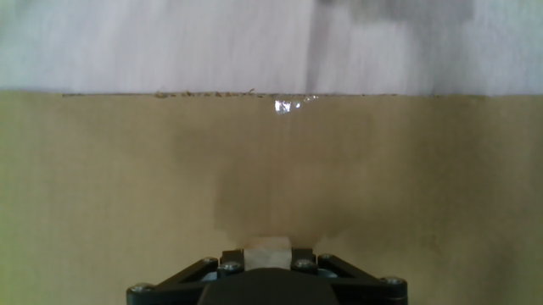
Measure how far the point at (181, 196) and the point at (146, 133) are from each other.
[A] 79 mm
[B] 50 mm
[B] 50 mm

what depth is the point at (529, 180) at
[A] 275 mm
[B] 391 mm
[A] 275 mm

Where along the depth axis is the point at (181, 196), counting from the camera?
[A] 137 mm
[B] 268 mm
[B] 268 mm

Estimate the camera's range to the point at (146, 133).
[A] 422 mm
[B] 172 mm
[C] 270 mm
[C] 270 mm

please estimate depth for the point at (104, 152)
[A] 268 mm
[B] 416 mm
[A] 268 mm

